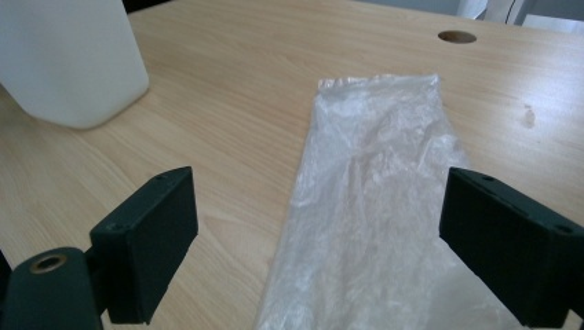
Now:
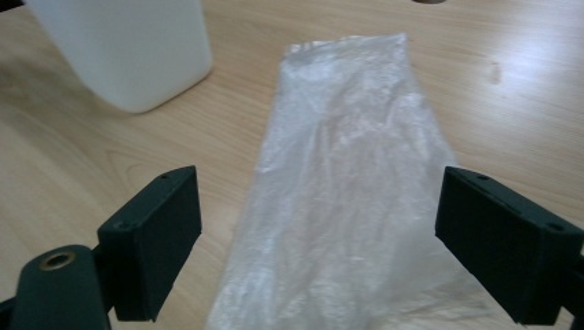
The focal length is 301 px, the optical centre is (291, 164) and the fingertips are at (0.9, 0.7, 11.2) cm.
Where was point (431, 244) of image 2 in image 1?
[473, 296]
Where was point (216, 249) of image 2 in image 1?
[251, 280]
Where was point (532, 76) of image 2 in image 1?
[567, 121]
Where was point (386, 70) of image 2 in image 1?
[419, 111]
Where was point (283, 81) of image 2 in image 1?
[317, 116]
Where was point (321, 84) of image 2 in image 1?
[354, 120]
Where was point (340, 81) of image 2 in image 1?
[374, 119]
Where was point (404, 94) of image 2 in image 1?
[437, 135]
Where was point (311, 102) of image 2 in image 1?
[345, 137]
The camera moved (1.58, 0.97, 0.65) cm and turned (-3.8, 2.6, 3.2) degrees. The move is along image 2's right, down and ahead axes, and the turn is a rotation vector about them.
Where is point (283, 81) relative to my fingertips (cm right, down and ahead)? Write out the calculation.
Same point in image 1: (317, 116)
Lens distortion: small
Without the rotation = (317, 116) rotated by (3.8, -2.6, -3.2) degrees = (300, 94)
Parallax in x = 300 − 283 = 17 px
Pixels from centre = 300 − 291 = 9 px
Depth = (focal length × move right − pixels from centre × move ahead) ÷ parallax = (301 × 1.58 − 9 × 0.65) ÷ 17 = (475.58 − 5.85) ÷ 17 = 469.73 ÷ 17 = 27.6 cm
Right of the camera = (x − centre x) × depth ÷ focal length = (283 − 291) × 27.6 ÷ 301 = -0.7 cm
Down from the camera = (y − centre y) × depth ÷ focal length = (81 − 164) × 27.6 ÷ 301 = -7.6 cm
Offset = (right, down, depth) − fingertips = (-0.7, -7.6, 27.6) − (0.9, 0.7, 11.2) = (-1.6, -8.3, 16.4) cm
Between the fingers? no
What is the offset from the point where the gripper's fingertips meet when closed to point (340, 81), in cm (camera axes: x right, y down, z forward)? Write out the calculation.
Same point in image 1: (374, 119)
Lens distortion: small
Without the rotation = (374, 119) rotated by (3.8, -2.6, -3.2) degrees = (357, 95)
Parallax in x = 357 − 340 = 17 px
Pixels from centre = 357 − 291 = 66 px
Depth = (focal length × move right − pixels from centre × move ahead) ÷ parallax = (301 × 1.58 − 66 × 0.65) ÷ 17 = (475.58 − 42.9) ÷ 17 = 432.68 ÷ 17 = 25.5 cm
Right of the camera = (x − centre x) × depth ÷ focal length = (340 − 291) × 25.5 ÷ 301 = 4.2 cm
Down from the camera = (y − centre y) × depth ÷ focal length = (81 − 164) × 25.5 ÷ 301 = -7.0 cm
Offset = (right, down, depth) − fingertips = (4.2, -7.0, 25.5) − (0.9, 0.7, 11.2) = (3.3, -7.7, 14.3) cm
Between the fingers? no
